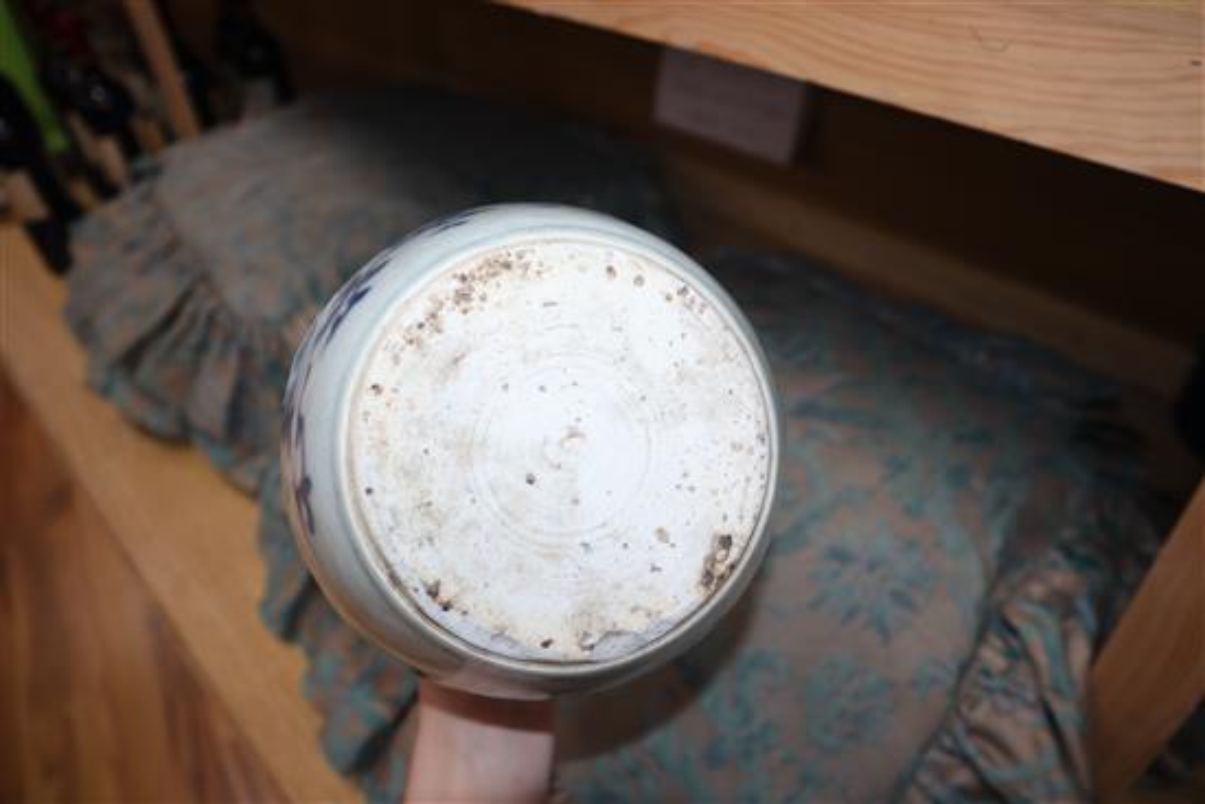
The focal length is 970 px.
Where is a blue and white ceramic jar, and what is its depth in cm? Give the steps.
Pixel: (533, 452)
Edge pixels: (288, 408), (770, 491)
Size in the image = sqrt((770 - 288)**2 + (491 - 408)**2) = 489 px
True size ~ 17.3 cm
Distance from the camera = focal length * true size / size in the image = 970 * 17.3 / 489 = 34.3 cm
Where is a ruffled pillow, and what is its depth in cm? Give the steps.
Pixel: (296, 242)
Edge pixels: (86, 347), (594, 132)
Size in the image = sqrt((594 - 86)**2 + (347 - 132)**2) = 552 px
True size ~ 41.2 cm
Distance from the camera = focal length * true size / size in the image = 970 * 41.2 / 552 = 72.4 cm
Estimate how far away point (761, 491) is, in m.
0.356
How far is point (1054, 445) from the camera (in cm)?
52.4
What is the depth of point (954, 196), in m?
0.665
